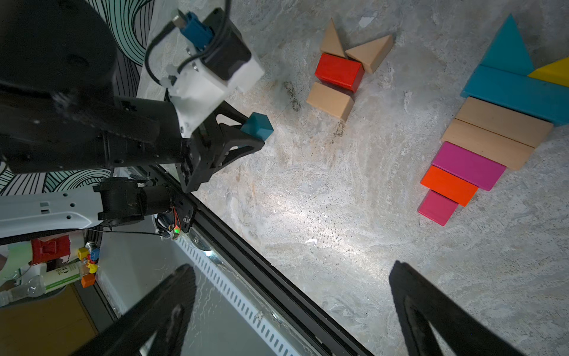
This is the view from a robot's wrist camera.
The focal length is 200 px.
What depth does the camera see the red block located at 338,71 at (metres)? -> 0.278 m
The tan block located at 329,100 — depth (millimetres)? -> 281 mm
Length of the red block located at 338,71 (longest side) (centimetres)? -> 6.4 cm
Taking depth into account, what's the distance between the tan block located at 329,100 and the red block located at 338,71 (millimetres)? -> 38 mm
